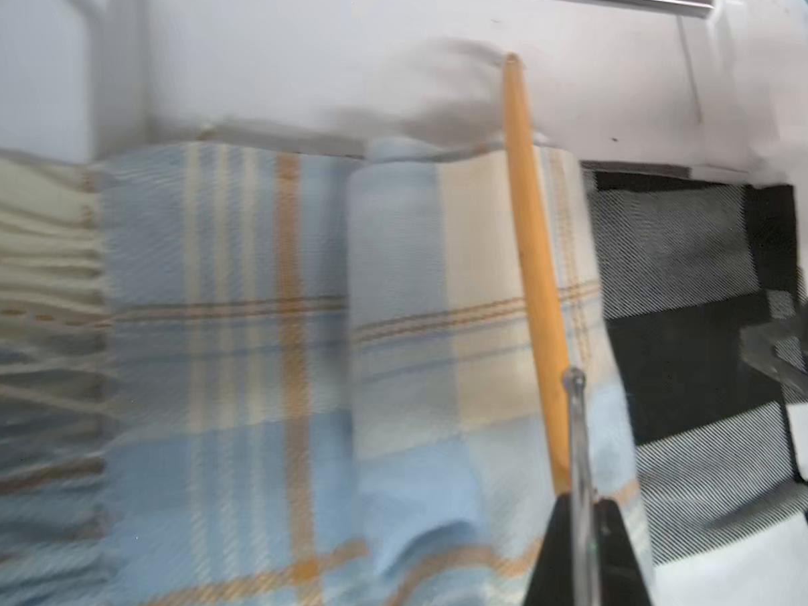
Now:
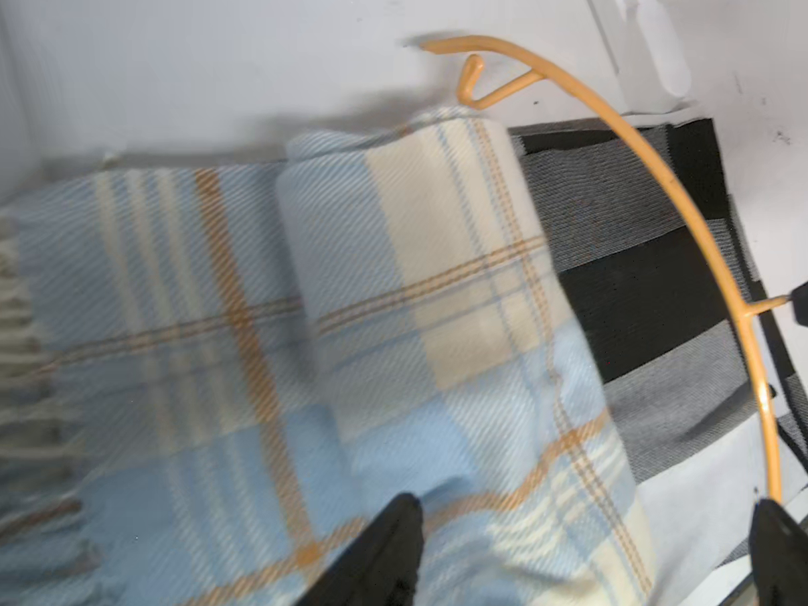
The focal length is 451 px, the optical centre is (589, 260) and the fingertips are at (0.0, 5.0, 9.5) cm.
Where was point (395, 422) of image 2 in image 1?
[412, 452]
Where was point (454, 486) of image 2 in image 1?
[459, 531]
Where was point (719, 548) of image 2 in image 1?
out of view
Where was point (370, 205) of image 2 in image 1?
[432, 220]
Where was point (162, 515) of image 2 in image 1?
[175, 494]
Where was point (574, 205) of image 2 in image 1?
[636, 250]
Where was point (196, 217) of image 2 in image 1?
[270, 200]
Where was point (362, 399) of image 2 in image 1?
[384, 419]
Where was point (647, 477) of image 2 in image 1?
[666, 560]
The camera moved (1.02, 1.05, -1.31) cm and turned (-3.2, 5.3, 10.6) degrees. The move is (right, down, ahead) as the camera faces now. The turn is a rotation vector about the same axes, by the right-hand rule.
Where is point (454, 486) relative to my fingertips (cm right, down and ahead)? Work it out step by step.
Match in image 1: (459, 531)
Lens distortion: small
Without the rotation = (459, 531) rotated by (3.2, -5.3, -10.6) degrees = (468, 527)
Disparity in y = 527 - 486 = 41 px
Pixels from centre = 527 - 260 = 267 px
Depth = (focal length * move down - pixels from centre * move ahead) / disparity = (451 * 1.05 - 267 * (-1.31)) / 41 = (473.55 - (-349.77)) / 41 = 823.32 / 41 = 20.1 cm
Right of the camera: about -6.0 cm
Down from the camera: about 9.4 cm
Offset = (right, down, depth) - fingertips = (-6.0, 9.4, 20.1) - (0.0, 5.0, 9.5) = (-6.0, 4.4, 10.6) cm
Between the fingers? no
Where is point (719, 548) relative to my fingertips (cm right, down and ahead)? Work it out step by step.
Match in image 1: out of view, so can't triangulate
Depth by eye: about 30.2 cm
Right of the camera: about 8.7 cm
Down from the camera: about 18.0 cm
Offset = (right, down, depth) - fingertips = (8.7, 18.0, 30.2) - (0.0, 5.0, 9.5) = (8.7, 13.0, 20.7) cm
Between the fingers? no
